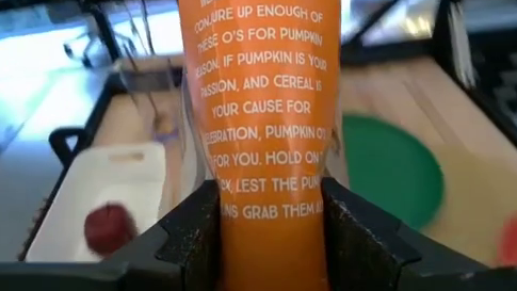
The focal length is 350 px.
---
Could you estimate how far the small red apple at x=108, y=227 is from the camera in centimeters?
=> Its depth is about 40.6 centimeters.
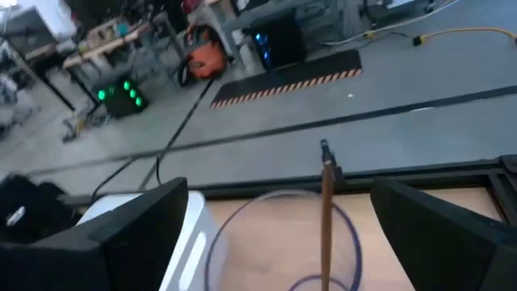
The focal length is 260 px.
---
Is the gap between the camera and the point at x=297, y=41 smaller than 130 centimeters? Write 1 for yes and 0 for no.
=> 0
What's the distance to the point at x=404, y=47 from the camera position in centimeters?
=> It's about 213.0 centimeters away.
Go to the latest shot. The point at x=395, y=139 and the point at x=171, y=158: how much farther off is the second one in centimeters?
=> Something like 75.4 centimeters.
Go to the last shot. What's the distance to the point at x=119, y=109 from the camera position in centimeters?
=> 335.2 centimeters or so.
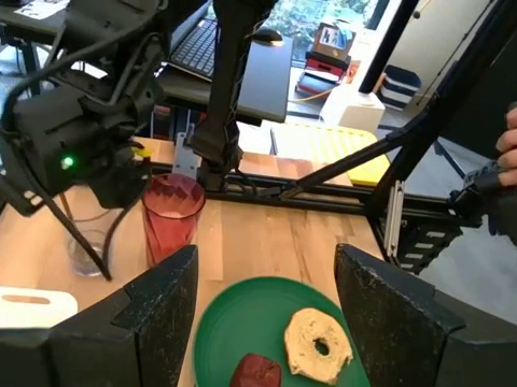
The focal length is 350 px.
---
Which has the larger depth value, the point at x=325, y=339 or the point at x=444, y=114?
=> The more distant is the point at x=444, y=114.
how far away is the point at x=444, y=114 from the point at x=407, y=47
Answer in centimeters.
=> Close to 322.3 centimeters.
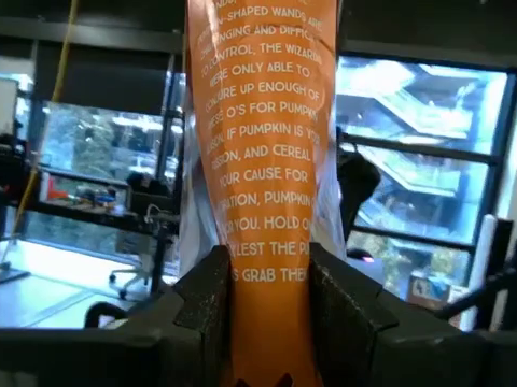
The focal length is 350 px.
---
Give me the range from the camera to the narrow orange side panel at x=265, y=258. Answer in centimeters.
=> 9.0 centimeters, roughly.
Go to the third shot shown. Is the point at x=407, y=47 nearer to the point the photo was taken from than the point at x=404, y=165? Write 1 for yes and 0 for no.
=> 0
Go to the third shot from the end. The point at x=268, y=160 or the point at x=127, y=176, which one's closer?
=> That would be the point at x=268, y=160.
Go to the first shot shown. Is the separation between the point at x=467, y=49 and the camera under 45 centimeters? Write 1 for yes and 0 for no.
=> 0
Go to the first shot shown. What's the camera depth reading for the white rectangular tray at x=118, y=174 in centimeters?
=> Around 52.6 centimeters.
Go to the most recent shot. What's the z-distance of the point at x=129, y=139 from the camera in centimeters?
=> It's 339.2 centimeters away.
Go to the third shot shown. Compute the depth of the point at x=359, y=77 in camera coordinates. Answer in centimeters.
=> Maybe 275.9 centimeters.
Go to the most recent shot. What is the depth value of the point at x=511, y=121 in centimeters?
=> Its depth is about 315.7 centimeters.
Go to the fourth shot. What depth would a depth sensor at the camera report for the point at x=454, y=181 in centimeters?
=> Looks like 331.2 centimeters.
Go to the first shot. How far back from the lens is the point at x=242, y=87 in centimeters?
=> 9.2 centimeters, roughly.
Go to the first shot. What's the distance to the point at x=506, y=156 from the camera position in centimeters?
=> It's 55.3 centimeters away.
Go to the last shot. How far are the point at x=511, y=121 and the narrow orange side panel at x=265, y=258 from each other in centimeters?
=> I get 380.3 centimeters.
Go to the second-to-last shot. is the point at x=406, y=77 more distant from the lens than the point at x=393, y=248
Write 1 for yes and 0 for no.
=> 1
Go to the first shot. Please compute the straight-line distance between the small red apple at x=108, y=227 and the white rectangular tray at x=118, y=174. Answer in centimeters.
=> Roughly 13.7 centimeters in a straight line.
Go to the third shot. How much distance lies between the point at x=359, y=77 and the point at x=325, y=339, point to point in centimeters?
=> I'd say 259.5 centimeters.
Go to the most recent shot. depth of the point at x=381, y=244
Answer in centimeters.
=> Its depth is about 338.1 centimeters.
